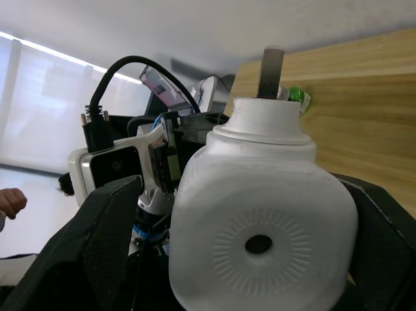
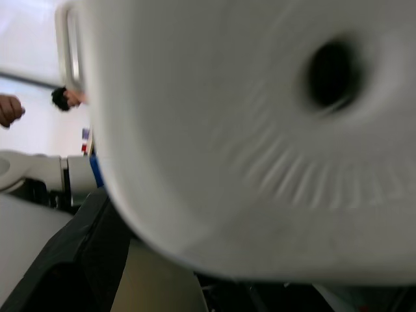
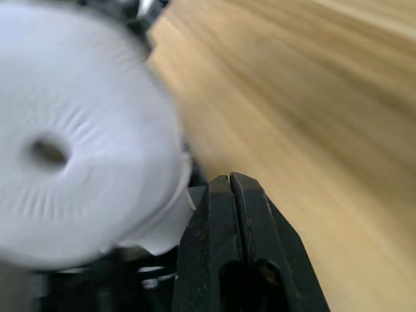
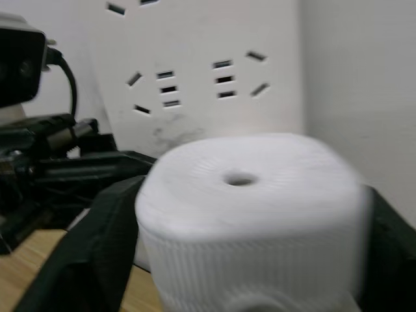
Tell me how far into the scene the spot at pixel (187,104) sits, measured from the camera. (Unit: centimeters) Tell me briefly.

Approximately 11.5 cm.

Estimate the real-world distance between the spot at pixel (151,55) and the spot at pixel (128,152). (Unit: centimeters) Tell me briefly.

It comes to 4.7 cm.

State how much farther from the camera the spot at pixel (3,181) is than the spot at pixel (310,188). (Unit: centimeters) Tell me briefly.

Around 5.5 cm, I think.

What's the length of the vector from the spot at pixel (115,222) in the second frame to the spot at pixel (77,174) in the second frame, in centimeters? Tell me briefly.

approx 29.3 cm

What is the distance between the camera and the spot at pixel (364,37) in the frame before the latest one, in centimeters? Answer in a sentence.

The spot at pixel (364,37) in the frame before the latest one sits about 27.8 cm away.

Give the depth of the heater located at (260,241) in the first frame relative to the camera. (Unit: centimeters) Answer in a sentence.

The camera is 8.0 cm from the heater located at (260,241) in the first frame.

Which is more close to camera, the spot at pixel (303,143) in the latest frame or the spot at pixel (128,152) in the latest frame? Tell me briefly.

It's the spot at pixel (303,143) in the latest frame.

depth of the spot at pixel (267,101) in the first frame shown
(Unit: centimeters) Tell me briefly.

Depth: 7.6 cm.

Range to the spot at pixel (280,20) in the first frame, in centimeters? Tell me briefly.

About 45.5 cm.

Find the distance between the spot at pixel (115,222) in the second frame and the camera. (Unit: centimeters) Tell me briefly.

Roughly 7.6 cm from the viewpoint.

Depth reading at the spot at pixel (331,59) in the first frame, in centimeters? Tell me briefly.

Its depth is about 41.4 cm.

